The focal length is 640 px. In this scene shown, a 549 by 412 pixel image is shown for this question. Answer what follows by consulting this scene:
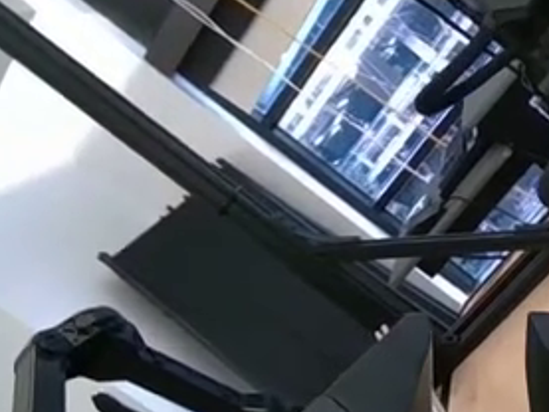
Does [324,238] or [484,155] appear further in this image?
[484,155]

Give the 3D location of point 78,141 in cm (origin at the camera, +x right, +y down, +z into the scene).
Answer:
(-107.1, -36.1, 399.6)

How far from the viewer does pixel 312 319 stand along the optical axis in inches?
128.24

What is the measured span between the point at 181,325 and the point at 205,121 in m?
1.171

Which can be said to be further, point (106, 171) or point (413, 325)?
point (106, 171)

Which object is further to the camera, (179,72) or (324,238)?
(179,72)

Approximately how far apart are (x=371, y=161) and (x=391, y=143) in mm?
153

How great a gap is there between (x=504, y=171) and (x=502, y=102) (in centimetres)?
13.7

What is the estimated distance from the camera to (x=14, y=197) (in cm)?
376.0

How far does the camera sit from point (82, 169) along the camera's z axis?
4.012 m

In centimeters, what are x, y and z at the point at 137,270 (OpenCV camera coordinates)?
(-67.4, 33.5, 353.9)

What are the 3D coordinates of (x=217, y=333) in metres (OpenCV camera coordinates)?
(-0.264, 0.631, 3.289)

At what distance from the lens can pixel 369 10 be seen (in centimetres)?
355.7

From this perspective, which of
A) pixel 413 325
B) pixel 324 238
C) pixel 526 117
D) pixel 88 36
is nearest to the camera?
pixel 413 325

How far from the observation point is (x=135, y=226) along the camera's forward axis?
3921mm

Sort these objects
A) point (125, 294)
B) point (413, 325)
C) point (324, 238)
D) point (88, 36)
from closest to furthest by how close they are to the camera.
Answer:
point (413, 325) < point (324, 238) < point (125, 294) < point (88, 36)

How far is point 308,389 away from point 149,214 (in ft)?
4.806

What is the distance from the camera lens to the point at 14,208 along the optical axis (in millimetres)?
3708

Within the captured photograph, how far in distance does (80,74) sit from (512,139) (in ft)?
2.379

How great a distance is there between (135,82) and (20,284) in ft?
4.175

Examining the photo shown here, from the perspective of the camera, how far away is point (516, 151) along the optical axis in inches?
44.90

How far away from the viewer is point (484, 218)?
1.193 m

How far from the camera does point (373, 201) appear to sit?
12.121 ft
